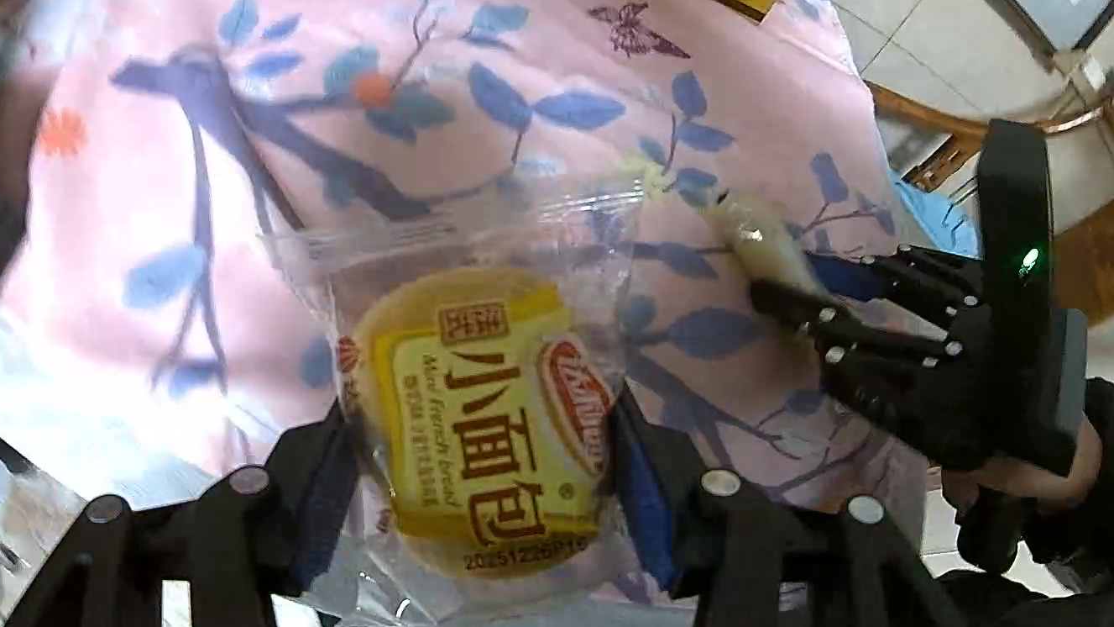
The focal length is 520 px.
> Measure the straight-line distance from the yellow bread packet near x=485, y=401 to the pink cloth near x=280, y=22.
About 11.0 in apart.
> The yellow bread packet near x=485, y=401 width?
It measures about 1.8 in.
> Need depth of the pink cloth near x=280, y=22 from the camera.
Its depth is about 10.9 in.
